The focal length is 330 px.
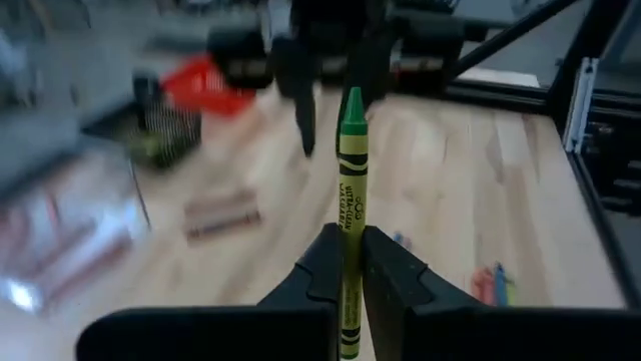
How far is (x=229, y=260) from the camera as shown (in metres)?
0.358

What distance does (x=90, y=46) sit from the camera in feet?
10.168

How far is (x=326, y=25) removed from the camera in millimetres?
240

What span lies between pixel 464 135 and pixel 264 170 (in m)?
0.330

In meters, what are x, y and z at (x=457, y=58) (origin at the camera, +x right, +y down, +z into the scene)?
(0.097, -0.090, 0.233)

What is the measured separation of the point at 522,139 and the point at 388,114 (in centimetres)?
22.3

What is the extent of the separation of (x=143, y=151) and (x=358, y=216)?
43.1 cm

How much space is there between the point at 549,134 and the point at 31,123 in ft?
9.198

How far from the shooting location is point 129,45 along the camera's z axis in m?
3.122

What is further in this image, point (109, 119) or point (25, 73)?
point (25, 73)

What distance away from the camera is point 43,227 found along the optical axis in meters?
0.390

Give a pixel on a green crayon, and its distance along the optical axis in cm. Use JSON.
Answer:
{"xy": [350, 191], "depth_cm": 9.3}

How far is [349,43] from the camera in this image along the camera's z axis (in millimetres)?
239

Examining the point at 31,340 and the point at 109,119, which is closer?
the point at 31,340

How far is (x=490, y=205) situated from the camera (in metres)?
0.419

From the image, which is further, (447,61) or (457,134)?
(457,134)

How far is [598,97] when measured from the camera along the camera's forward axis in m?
0.581

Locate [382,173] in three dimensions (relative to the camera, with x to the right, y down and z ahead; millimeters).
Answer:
(84, -14, 466)
